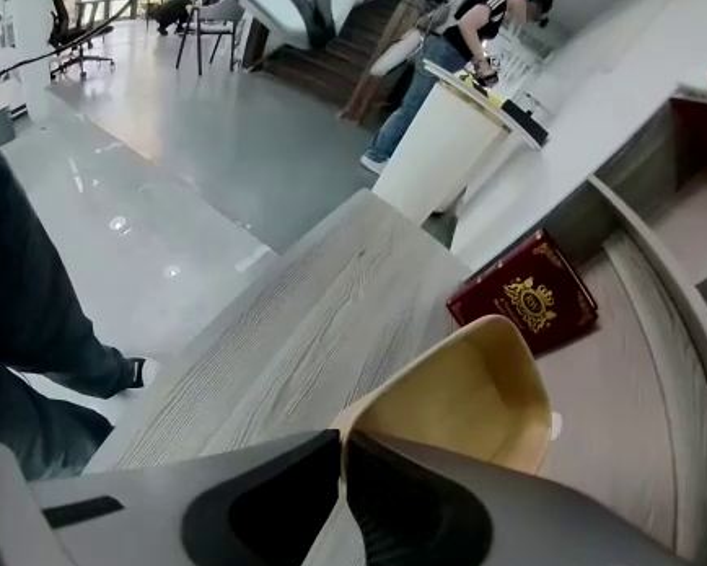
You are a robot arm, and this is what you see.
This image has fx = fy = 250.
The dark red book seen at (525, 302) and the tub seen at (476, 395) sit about 0.267 meters from each other.
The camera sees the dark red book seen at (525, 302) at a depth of 0.357 meters.
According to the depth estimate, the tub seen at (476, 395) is 0.171 meters from the camera.
